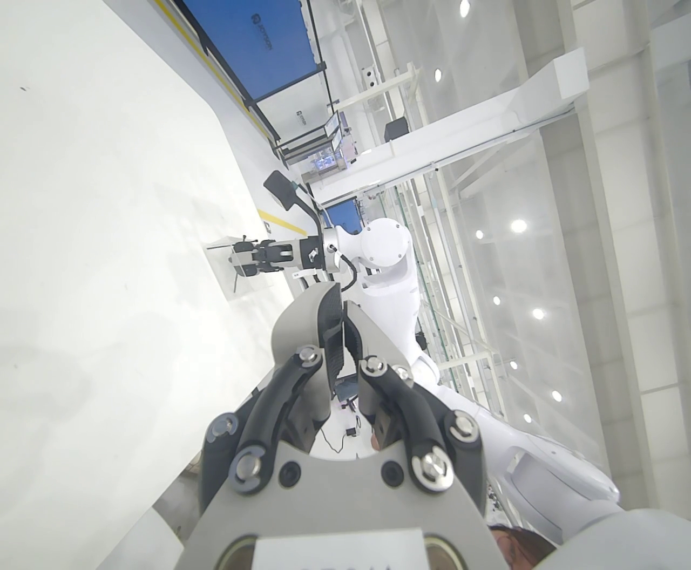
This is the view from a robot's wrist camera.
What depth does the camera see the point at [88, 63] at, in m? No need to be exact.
It's about 0.25 metres away.

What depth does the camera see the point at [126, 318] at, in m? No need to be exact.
It's about 0.22 metres away.

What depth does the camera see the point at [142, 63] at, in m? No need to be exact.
It's about 0.34 metres away.

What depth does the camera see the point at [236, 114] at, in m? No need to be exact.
It's about 2.18 metres away.

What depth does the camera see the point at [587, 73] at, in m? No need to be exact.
It's about 2.05 metres away.

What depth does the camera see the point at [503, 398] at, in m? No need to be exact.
It's about 4.83 metres away.

